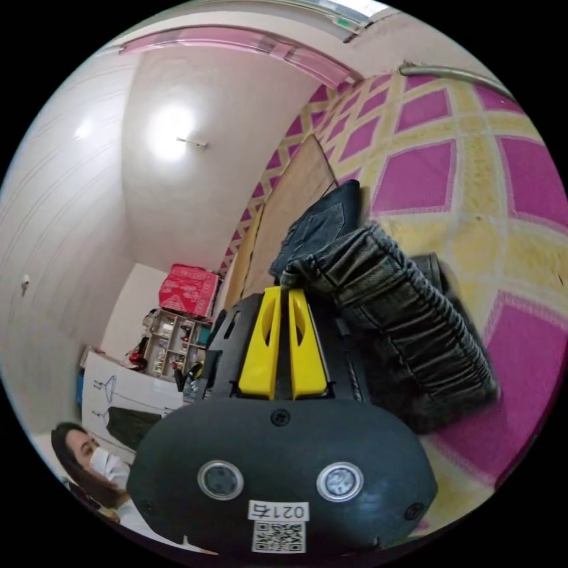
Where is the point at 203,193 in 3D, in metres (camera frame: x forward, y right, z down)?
(1.707, -1.014, -1.158)

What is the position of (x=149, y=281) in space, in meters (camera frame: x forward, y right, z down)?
(2.818, -2.872, -0.125)

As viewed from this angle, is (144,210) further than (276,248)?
Yes

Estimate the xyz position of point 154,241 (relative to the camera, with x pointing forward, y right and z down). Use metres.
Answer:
(2.397, -2.387, -0.834)

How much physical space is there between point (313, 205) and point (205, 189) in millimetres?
1841

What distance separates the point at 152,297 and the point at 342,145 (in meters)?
3.72

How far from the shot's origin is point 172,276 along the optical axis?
279.0cm

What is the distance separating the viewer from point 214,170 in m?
1.47

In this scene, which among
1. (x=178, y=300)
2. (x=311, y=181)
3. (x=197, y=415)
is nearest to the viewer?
(x=197, y=415)

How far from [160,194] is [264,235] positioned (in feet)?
5.92

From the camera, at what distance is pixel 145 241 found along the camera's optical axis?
2373mm

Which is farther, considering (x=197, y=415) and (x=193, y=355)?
(x=193, y=355)

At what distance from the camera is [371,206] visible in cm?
31.4

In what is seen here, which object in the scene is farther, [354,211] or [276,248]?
[276,248]

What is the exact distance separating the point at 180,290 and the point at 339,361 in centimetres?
332.1

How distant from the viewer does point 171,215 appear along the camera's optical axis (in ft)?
6.45

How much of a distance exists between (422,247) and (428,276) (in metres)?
0.07

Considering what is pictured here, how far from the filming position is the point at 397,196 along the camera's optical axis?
0.25 meters

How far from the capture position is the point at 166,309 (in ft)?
8.65

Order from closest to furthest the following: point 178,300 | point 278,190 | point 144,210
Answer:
point 278,190 → point 144,210 → point 178,300

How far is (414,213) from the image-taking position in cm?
21.6

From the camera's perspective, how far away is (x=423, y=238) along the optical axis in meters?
0.20

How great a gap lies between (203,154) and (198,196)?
0.56m
